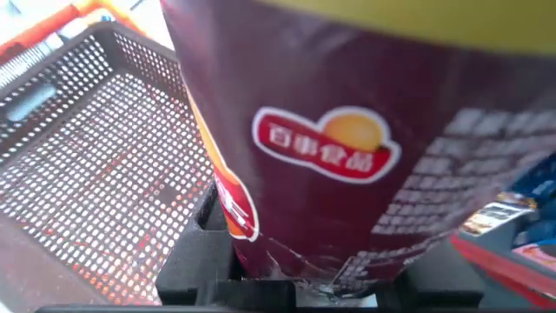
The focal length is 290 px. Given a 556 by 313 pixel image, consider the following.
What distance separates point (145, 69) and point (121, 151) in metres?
0.145

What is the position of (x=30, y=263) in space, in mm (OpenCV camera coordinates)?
(-301, 125, 346)

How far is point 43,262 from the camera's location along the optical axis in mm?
354

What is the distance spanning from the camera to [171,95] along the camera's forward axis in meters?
0.466

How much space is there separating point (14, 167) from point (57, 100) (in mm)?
114

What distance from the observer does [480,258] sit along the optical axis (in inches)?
27.17

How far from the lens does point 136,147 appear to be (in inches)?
16.91

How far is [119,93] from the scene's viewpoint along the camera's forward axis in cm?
46.1

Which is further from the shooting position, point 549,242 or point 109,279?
point 549,242

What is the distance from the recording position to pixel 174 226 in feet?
1.288

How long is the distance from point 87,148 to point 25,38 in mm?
174

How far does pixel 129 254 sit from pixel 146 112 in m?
0.217

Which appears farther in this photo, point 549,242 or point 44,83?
point 549,242

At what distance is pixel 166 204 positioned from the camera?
1.326 feet

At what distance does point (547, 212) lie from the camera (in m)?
0.607

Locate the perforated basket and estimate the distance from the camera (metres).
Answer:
[87, 174], 0.410 metres

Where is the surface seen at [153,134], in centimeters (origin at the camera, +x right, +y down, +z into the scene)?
(-19.1, -4.3, 44.0)

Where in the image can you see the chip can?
(348, 174)

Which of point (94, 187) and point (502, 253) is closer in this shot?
point (94, 187)
